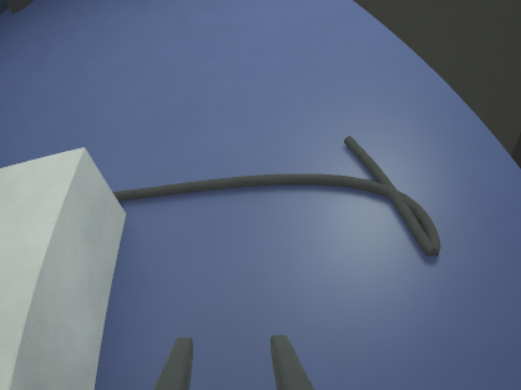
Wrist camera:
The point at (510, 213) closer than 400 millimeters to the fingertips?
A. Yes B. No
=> A
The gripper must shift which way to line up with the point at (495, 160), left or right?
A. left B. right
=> B
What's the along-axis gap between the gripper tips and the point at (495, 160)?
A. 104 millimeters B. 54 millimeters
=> A
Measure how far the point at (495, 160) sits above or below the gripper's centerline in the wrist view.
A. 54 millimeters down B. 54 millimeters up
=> B
